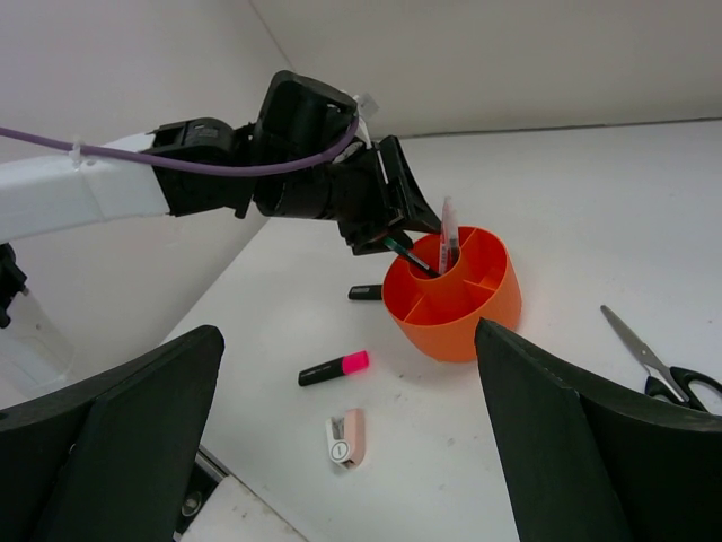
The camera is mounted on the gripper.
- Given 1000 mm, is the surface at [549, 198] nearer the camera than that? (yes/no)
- yes
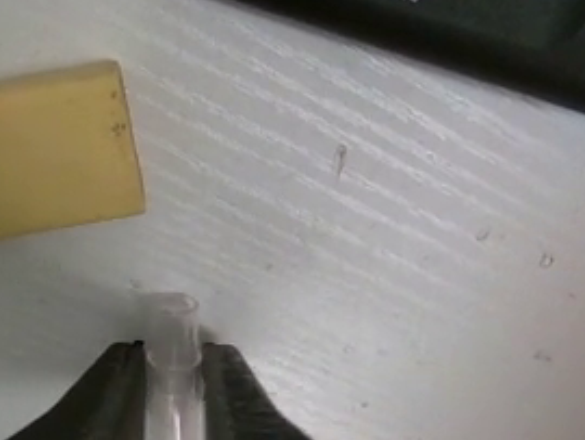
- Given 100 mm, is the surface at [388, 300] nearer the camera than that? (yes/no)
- no
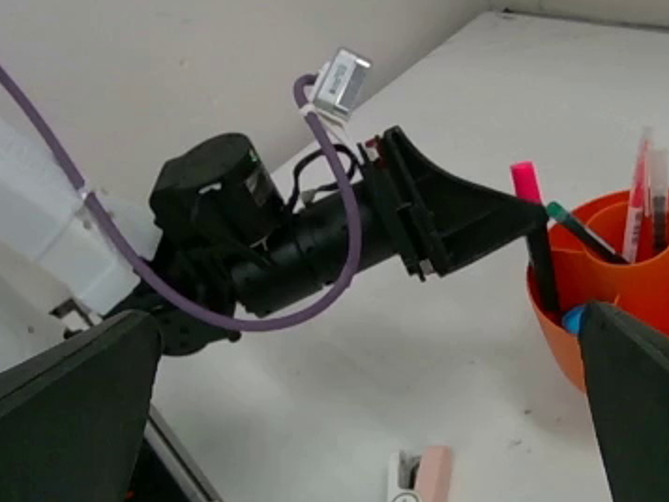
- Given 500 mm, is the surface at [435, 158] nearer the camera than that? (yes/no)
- no
